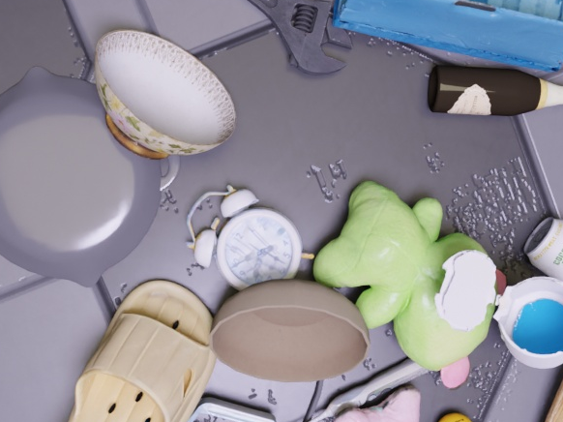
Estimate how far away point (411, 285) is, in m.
0.810
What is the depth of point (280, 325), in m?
0.824
